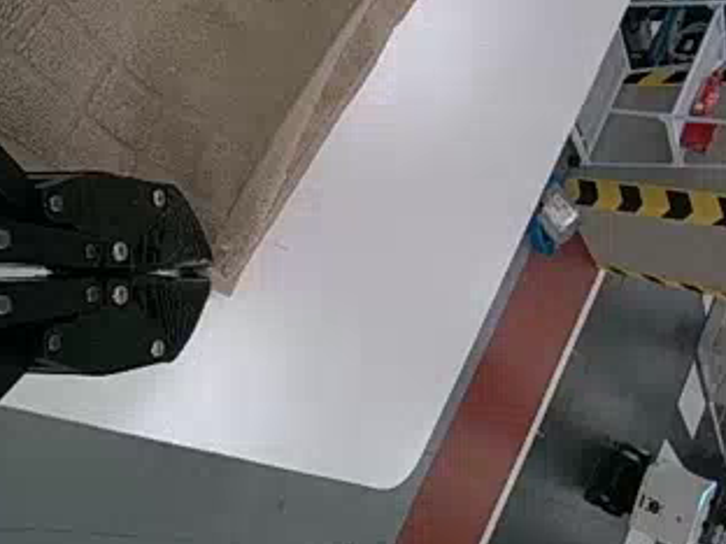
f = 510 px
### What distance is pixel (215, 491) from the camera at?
About 1.33 metres

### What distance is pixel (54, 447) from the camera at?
About 1.02 metres

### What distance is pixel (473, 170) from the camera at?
About 0.45 metres

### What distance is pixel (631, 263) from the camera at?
About 2.60 metres

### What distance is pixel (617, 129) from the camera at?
About 2.28 metres

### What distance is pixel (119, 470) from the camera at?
About 1.13 metres

